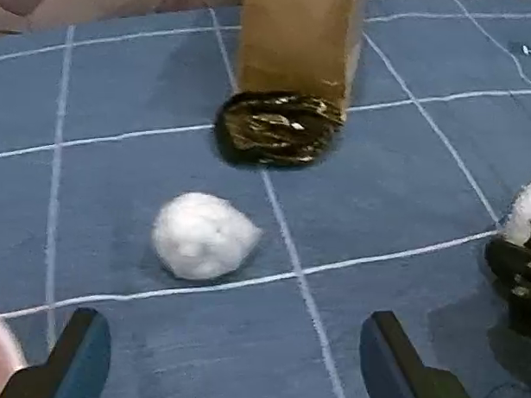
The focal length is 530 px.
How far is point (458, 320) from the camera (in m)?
0.24
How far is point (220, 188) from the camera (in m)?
0.30
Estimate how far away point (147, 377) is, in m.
0.22
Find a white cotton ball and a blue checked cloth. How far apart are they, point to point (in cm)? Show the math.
White cotton ball: at (201, 236), depth: about 23.3 cm
Blue checked cloth: at (53, 143), depth: about 33.2 cm
Gap across the image: about 11.4 cm
Depth gap = 33.2 - 23.3 = 9.9 cm
Straight-line distance = sqrt(gap across the image^2 + depth gap^2) = sqrt(11.4^2 + 9.9^2) = 15.1 cm
